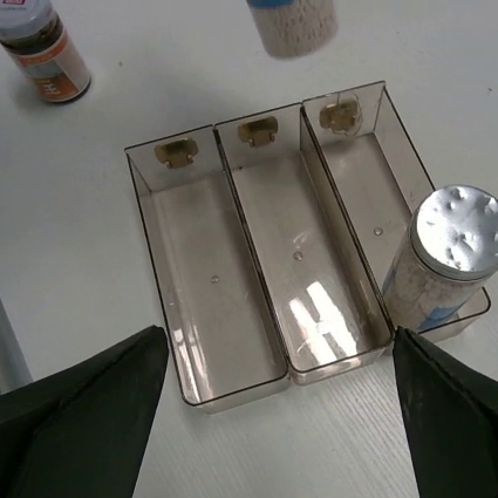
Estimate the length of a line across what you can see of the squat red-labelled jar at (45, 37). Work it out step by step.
Physical size ≈ 5.8 cm
Endpoints: (14, 60), (62, 25)
Size in the image = √((62 - 14)² + (60 - 25)²) = 59 px
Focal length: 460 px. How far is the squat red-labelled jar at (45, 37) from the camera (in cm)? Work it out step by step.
Distance = focal length · physical size / size in the image = 460 · 5.8 / 59 = 45.2 cm
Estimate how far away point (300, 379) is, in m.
0.351
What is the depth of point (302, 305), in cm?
40.4
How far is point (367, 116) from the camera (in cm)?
44.4
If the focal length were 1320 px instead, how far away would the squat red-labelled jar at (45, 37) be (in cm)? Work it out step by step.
Distance = focal length · physical size / size in the image = 1320 · 5.8 / 59 = 129.8 cm
